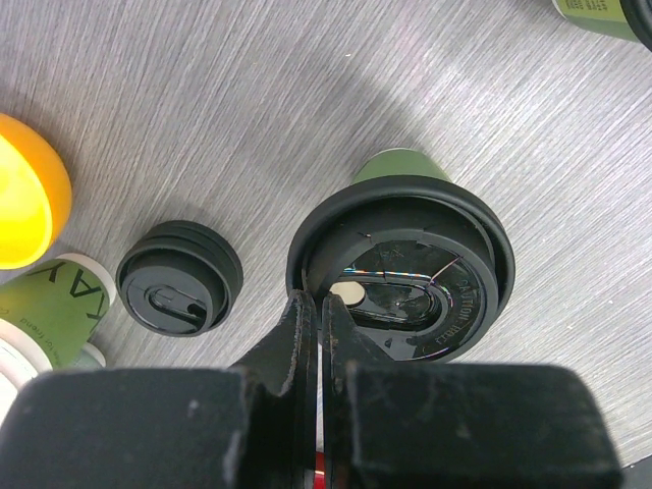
Query: Edge to edge, how wide is the loose black lid? Use a full sentence.
Result: Side to side, the width of the loose black lid is about 9.1 cm.
Query: How long would a straight line from the loose black lid at (179, 277) to the orange bowl at (24, 194) be? Use a full sentence.
Result: The direct distance between the loose black lid and the orange bowl works out to 13.3 cm.
